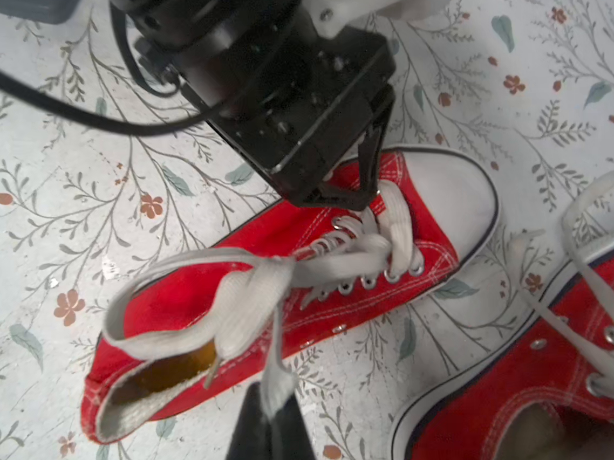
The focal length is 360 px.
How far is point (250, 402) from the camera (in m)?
0.085
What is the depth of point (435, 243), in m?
0.205
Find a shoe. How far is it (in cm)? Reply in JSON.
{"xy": [328, 267], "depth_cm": 16.8}
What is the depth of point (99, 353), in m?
0.152
